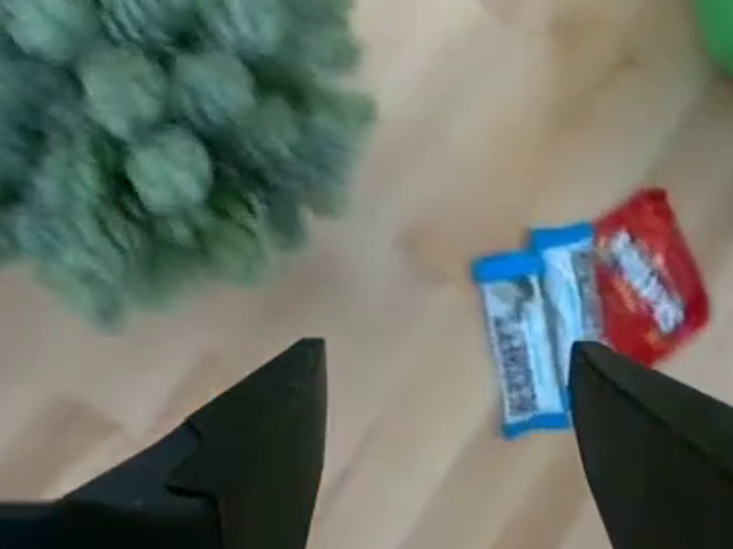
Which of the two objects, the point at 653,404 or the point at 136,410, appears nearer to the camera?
the point at 653,404

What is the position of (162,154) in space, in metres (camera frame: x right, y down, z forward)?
(-0.051, -0.030, 0.165)

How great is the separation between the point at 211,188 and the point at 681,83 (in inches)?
10.96

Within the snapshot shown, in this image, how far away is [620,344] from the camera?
0.341m

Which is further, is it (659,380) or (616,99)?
(616,99)

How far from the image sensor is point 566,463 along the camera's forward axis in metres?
0.342

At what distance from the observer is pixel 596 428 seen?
95 millimetres

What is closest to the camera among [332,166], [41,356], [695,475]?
[695,475]

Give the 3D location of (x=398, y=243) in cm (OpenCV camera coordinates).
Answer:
(1.6, -1.5, 31.9)

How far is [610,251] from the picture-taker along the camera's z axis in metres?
0.338

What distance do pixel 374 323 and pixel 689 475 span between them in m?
0.249

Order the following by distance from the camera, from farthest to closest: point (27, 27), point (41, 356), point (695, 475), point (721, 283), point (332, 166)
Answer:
point (721, 283) > point (41, 356) > point (332, 166) > point (27, 27) > point (695, 475)

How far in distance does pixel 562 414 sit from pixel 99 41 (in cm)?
26.8

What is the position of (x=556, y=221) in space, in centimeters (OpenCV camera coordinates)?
(9.8, -2.8, 33.4)

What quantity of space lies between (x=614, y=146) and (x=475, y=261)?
9.9 cm

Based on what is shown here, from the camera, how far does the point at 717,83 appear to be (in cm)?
34.9

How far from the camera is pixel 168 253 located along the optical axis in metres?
0.187

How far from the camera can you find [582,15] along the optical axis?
1.089 feet

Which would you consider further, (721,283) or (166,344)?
(721,283)

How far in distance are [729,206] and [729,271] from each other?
36mm

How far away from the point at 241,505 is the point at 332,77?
6.43 inches

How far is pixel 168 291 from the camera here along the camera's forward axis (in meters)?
0.195

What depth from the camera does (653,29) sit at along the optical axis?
0.340 m
